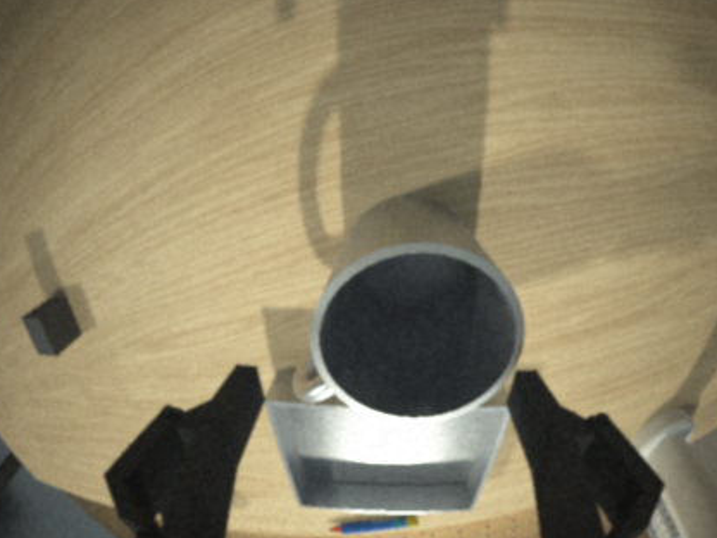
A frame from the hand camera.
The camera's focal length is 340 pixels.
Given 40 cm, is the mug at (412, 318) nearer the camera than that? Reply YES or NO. YES
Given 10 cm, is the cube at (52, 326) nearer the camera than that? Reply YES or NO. NO
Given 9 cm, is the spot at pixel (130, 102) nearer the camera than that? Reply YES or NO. NO
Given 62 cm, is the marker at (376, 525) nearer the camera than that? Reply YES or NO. YES
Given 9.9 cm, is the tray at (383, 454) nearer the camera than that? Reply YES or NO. NO
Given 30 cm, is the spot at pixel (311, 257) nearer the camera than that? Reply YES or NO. YES
